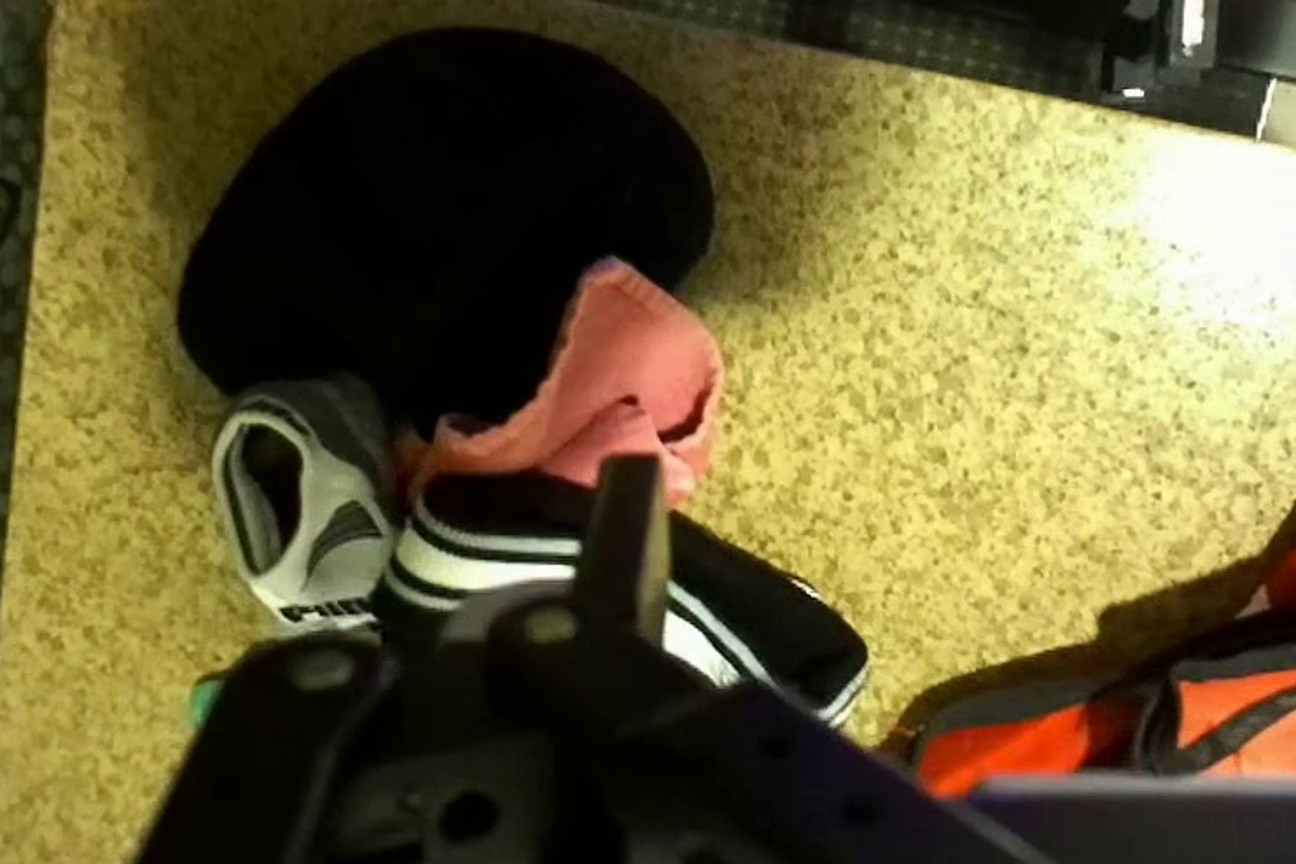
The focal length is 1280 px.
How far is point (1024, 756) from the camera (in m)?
0.519
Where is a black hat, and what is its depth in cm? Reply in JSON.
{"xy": [480, 163], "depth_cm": 45.0}
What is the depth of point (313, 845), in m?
0.088
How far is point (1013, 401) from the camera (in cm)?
51.5
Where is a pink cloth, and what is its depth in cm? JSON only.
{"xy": [635, 378], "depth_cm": 50.0}
